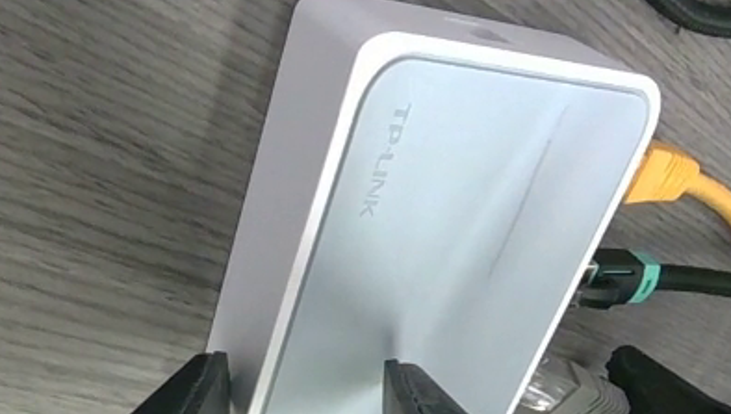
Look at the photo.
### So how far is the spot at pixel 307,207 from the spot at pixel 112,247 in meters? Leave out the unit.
0.039

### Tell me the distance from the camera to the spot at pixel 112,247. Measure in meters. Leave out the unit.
0.137

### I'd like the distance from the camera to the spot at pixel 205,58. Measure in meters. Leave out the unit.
0.129

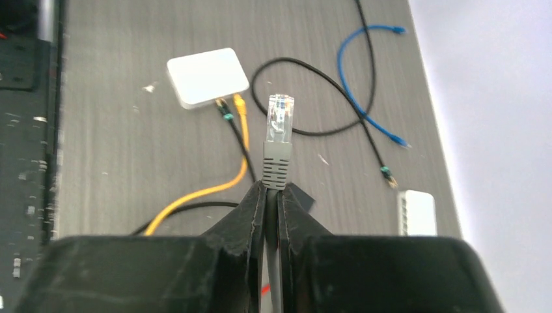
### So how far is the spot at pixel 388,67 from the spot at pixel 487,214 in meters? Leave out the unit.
0.368

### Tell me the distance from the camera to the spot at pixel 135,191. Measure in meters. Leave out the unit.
0.357

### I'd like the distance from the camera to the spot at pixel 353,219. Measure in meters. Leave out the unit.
0.489

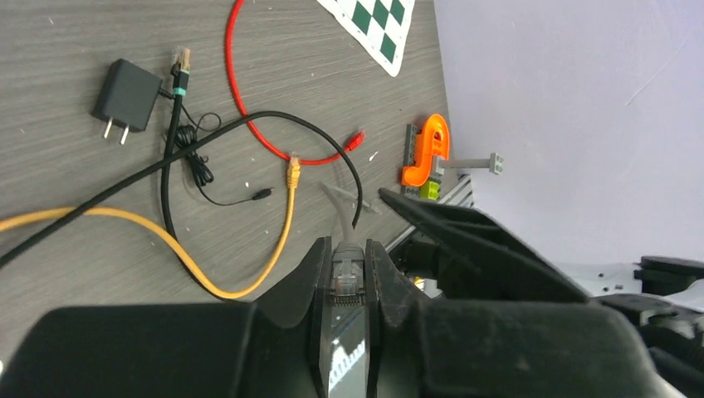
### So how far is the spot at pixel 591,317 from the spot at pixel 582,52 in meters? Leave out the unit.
0.751

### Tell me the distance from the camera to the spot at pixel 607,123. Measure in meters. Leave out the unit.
0.643

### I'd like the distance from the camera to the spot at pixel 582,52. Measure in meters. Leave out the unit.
0.622

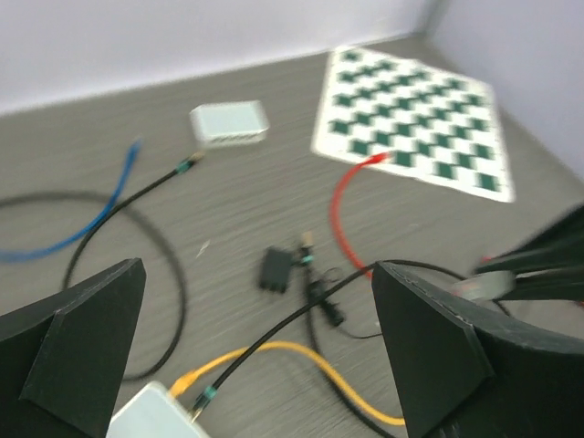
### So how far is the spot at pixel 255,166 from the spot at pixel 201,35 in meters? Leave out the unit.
0.257

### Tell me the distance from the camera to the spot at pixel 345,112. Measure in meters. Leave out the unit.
0.714

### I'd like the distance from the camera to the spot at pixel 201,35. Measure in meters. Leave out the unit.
0.656

